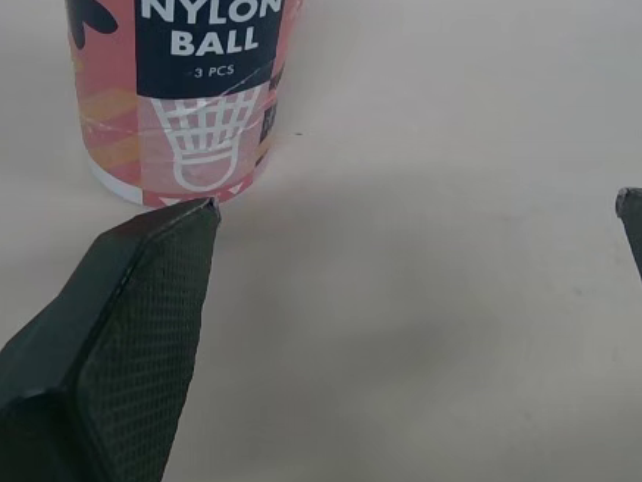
depth of the spot at (152,229): 7.9 cm
more distant of the spot at (228,209) / the spot at (491,453): the spot at (228,209)
depth at the spot at (138,394): 7.2 cm
estimated depth of the spot at (179,256): 8.5 cm
the spot at (157,100) depth (from camera): 15.6 cm
